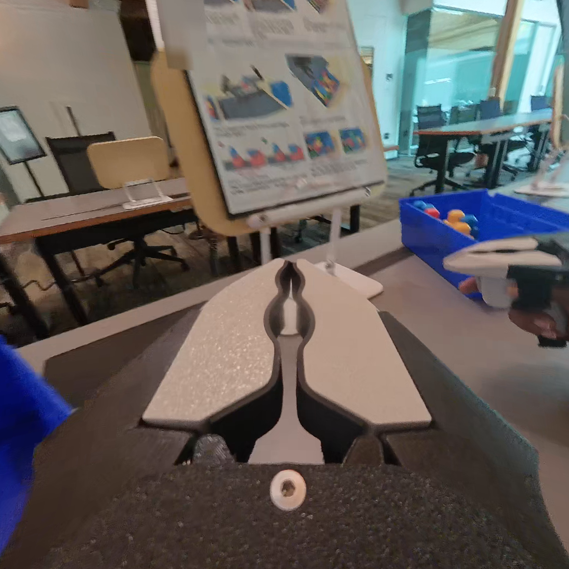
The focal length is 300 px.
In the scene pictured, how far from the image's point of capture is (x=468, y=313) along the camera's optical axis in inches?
17.74

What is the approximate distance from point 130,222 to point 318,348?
1.745 m

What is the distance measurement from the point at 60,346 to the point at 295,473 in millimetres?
557

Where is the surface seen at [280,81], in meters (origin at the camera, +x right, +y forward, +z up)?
(-0.005, 0.414, 0.282)

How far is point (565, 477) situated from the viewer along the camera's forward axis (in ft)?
0.803

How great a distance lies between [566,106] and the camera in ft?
2.899

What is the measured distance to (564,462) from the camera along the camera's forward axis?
255mm

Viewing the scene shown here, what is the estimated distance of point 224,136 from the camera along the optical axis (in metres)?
0.385

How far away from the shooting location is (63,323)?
188.7 cm

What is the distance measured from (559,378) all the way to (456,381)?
38.4cm

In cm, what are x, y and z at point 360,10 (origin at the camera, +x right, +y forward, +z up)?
(124.4, 481.0, 445.8)

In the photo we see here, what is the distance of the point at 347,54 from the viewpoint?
0.461 meters

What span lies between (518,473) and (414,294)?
492 mm

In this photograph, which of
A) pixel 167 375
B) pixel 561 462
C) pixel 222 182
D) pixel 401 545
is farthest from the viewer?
pixel 222 182

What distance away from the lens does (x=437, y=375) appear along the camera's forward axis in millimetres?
73

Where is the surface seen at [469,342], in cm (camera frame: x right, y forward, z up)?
(25.0, 39.5, -7.8)

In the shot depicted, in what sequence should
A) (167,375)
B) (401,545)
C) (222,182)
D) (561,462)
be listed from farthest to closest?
(222,182) > (561,462) > (167,375) > (401,545)

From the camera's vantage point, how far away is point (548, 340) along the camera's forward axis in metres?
0.304

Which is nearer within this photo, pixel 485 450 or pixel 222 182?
pixel 485 450

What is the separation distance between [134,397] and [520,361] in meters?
0.439

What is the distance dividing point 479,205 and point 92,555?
835 millimetres

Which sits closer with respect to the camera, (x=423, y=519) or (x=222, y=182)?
(x=423, y=519)
